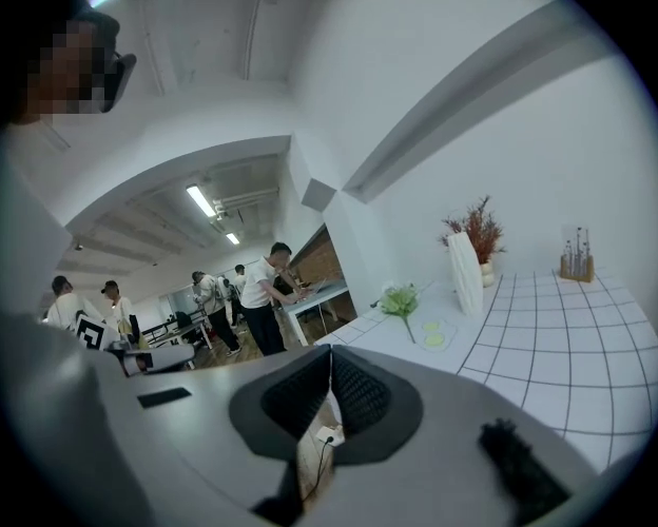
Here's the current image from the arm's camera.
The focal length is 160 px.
- The flower at pixel 400,303 is how far from the camera? A rough figure will do.
- roughly 0.5 m
- Of the spot at 465,288 and the spot at 374,191, which sits deeper in the scene?
- the spot at 374,191
- In this picture, how far from the camera is the spot at 210,333? A rough figure will do.
- roughly 3.7 m
- Guess how far the spot at 208,199 is from the lens. A rough figure will do.
- roughly 2.5 m
